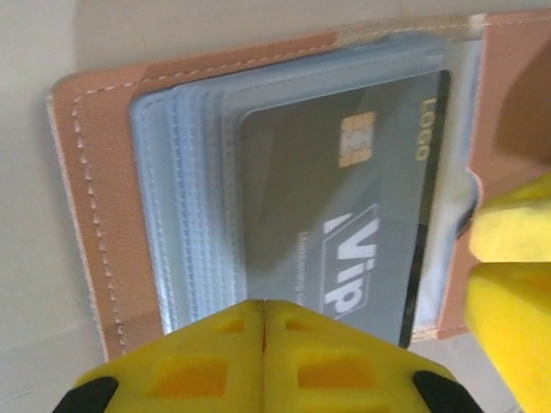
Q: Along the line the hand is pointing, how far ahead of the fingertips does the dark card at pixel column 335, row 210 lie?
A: 0.017 metres
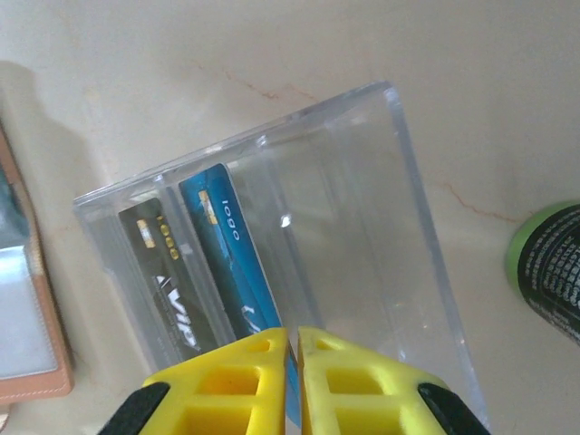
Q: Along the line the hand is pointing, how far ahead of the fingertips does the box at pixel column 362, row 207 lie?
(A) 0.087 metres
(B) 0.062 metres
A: B
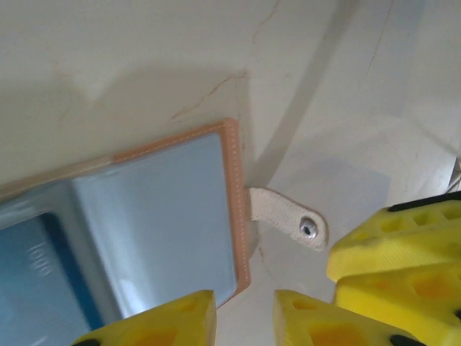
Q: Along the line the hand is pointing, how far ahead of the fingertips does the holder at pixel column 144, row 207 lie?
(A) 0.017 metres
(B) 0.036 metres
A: B
